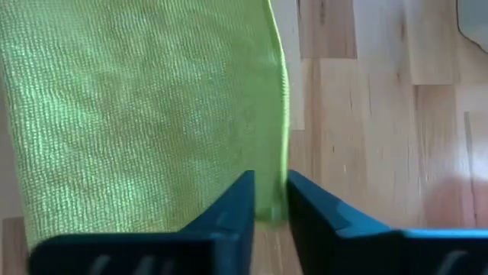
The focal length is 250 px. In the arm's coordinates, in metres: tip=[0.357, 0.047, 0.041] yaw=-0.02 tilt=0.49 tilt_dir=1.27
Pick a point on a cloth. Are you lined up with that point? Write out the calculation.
Cloth: pixel (146, 80)
Going straight down, the gripper lands at: (252, 175)
Offset right in the picture ≈ -0.066 m
Offset up in the picture ≈ 0.058 m
Picture right, in the arm's axes = (cos(yaw), sin(yaw)) = (cos(-0.02), sin(-0.02)) = (1.000, -0.020)
Picture up, in the arm's axes = (-sin(yaw), cos(yaw)) = (0.020, 1.000)
Move = offset right × picture right + offset up × picture up = -0.066 × (1.000, -0.020) + 0.058 × (0.020, 1.000) = (-0.065, 0.059) m
Target = tip + move = (0.357, 0.047) + (-0.065, 0.059) = (0.292, 0.106) m
Distance to move = √((-0.065)² + 0.059²) = 0.088 m
Lined up (within 0.02 m)? 0.088 ≥ 0.02, so no
